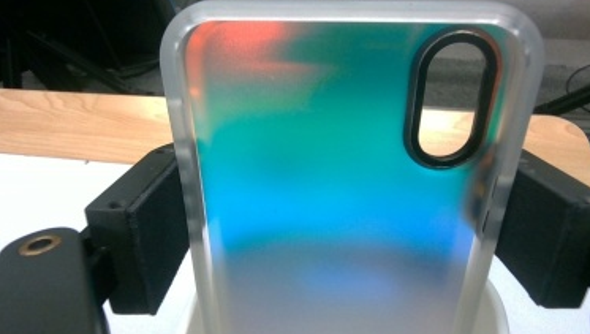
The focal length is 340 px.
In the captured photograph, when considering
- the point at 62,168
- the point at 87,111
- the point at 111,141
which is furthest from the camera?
the point at 87,111

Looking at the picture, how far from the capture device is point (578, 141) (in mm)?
262

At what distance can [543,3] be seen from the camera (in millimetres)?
1560

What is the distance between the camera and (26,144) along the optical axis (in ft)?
1.126

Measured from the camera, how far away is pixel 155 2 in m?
1.282

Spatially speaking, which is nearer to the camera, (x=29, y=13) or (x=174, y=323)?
(x=174, y=323)

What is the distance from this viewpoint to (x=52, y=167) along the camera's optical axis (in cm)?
29.0

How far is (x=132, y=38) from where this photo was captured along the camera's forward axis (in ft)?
4.645

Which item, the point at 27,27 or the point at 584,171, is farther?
the point at 27,27

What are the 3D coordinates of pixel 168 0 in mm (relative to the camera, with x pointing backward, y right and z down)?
(-1334, -487, -641)

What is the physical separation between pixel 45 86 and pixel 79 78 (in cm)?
13.0

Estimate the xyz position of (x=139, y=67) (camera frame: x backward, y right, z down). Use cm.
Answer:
(-145.6, -64.8, -41.8)

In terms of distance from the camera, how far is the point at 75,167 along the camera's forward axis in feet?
0.942

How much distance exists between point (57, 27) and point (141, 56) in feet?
1.050

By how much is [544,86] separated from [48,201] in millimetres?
1529

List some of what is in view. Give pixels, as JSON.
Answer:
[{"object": "frosted phone case", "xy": [329, 173]}]

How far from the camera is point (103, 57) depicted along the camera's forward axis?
1359mm

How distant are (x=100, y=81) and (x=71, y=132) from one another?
1.173 metres
